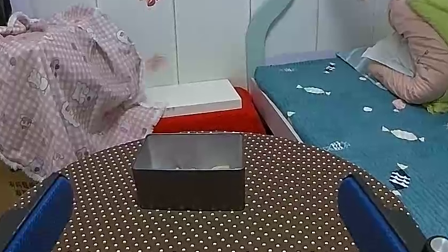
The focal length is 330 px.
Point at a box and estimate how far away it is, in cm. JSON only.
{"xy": [179, 170], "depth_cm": 39.3}
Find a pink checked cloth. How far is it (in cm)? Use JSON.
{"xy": [43, 93], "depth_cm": 91.4}
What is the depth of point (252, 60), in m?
1.769
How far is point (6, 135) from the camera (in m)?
0.938
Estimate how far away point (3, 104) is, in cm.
91.2
